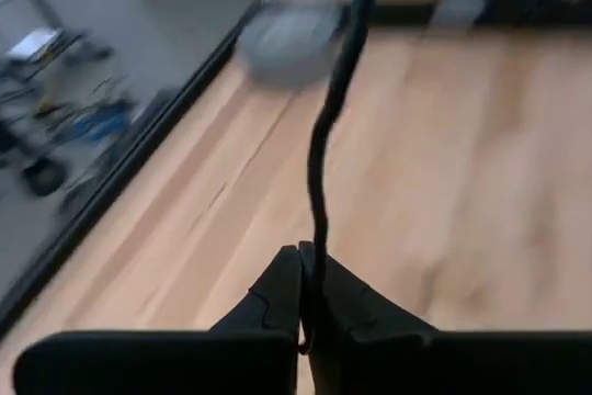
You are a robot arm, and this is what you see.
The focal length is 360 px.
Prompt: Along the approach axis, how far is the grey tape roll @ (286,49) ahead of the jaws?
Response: approx. 38.5 cm

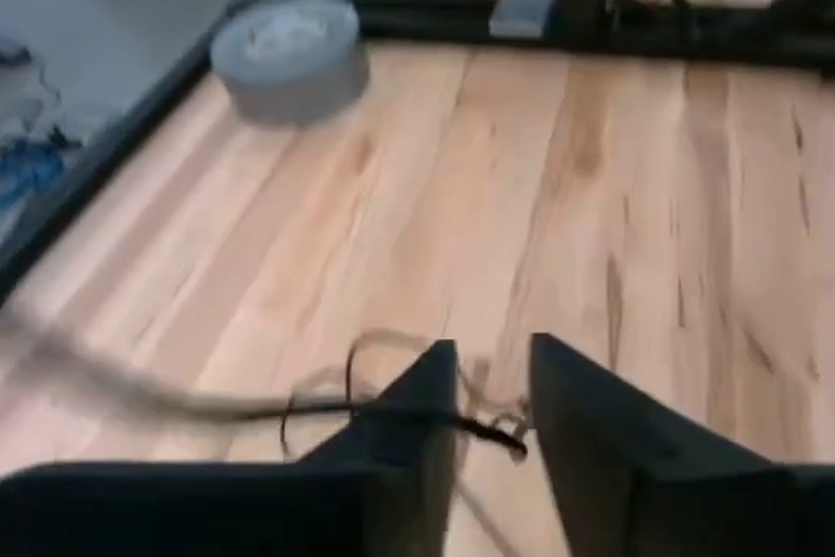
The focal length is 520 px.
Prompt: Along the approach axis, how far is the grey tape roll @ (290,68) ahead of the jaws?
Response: approx. 37.1 cm

